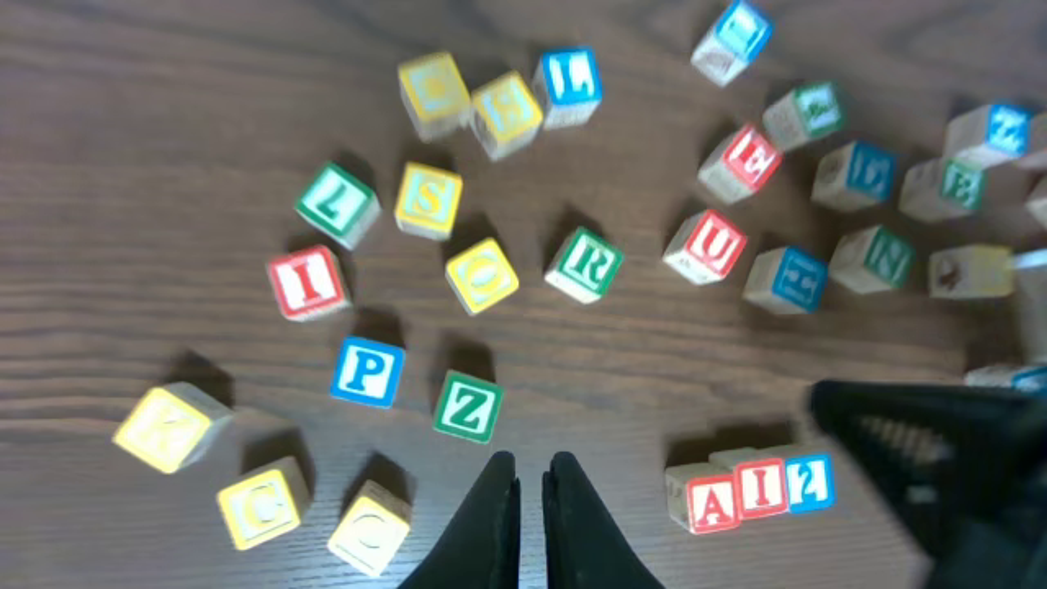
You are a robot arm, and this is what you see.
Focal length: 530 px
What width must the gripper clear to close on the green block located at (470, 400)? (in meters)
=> 0.029m.
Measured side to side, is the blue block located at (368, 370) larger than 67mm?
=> No.
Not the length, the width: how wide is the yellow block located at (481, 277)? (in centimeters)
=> 3.3cm.
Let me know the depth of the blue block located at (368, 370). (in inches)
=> 10.4in.
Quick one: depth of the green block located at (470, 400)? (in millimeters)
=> 272mm.
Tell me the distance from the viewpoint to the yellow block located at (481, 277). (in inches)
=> 11.0in.
